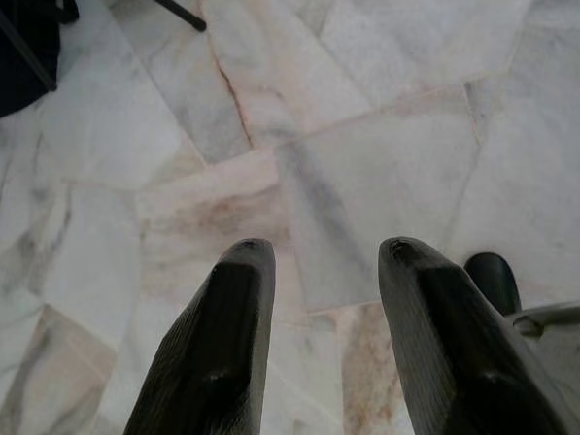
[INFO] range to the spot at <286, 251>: 27.8 inches.
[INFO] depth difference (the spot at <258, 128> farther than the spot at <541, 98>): 6.5 inches.
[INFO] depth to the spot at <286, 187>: 28.6 inches.
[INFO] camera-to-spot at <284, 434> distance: 26.0 inches.
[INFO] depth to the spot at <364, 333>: 25.1 inches.
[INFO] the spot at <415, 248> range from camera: 3.4 inches.
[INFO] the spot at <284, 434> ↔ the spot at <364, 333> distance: 8.8 inches.
